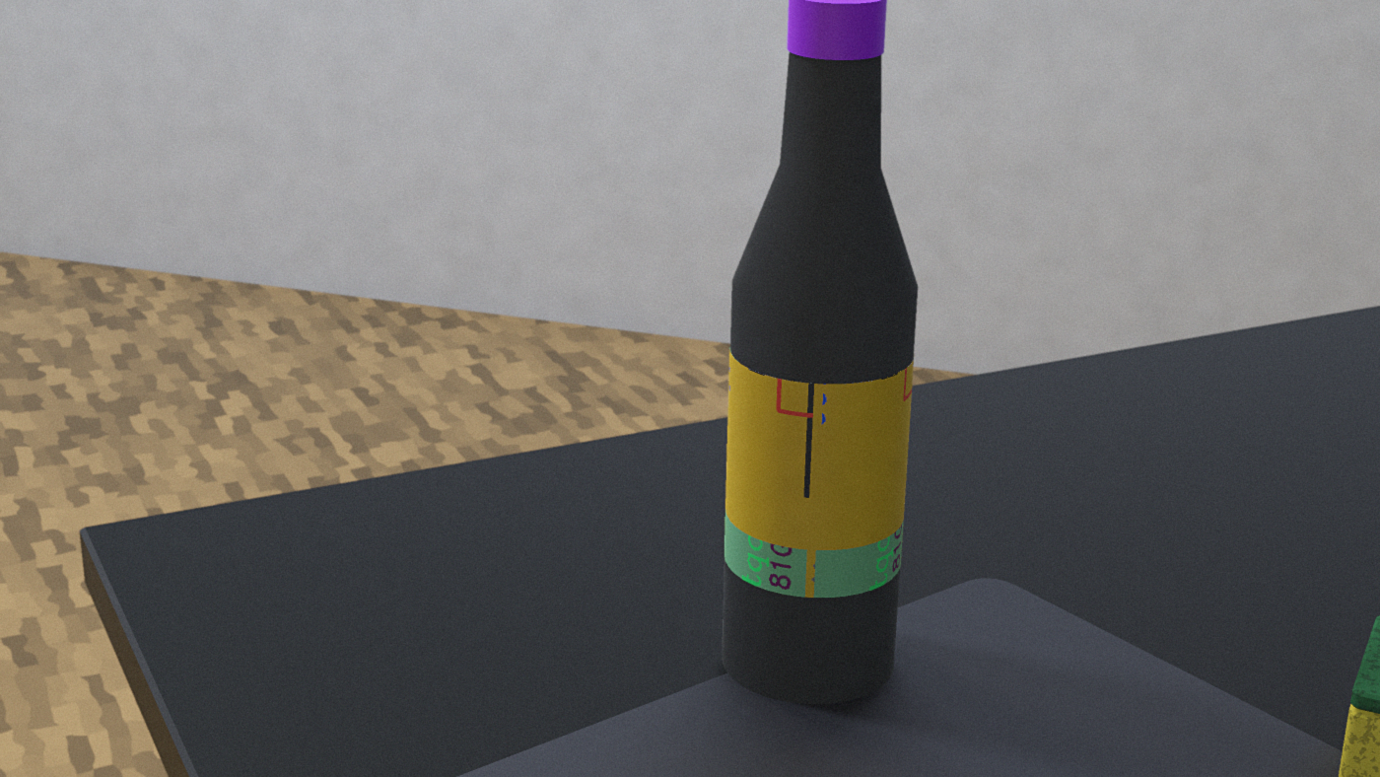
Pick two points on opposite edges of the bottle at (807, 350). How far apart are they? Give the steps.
True span ≈ 5.9 cm
Edge pixels: (729, 348), (913, 354)
Span in pixels = √((913 − 729)² + (354 − 348)²) = 184 px
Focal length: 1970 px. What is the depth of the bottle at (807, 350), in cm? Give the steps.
Distance = focal length × true span / span in pixels = 1970 × 5.9 / 184 = 63.2 cm
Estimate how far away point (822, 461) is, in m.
0.63
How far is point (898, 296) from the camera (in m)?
0.62
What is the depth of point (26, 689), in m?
2.29
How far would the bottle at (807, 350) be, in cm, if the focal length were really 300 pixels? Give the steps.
Distance = focal length × true span / span in pixels = 300 × 5.9 / 184 = 9.6 cm
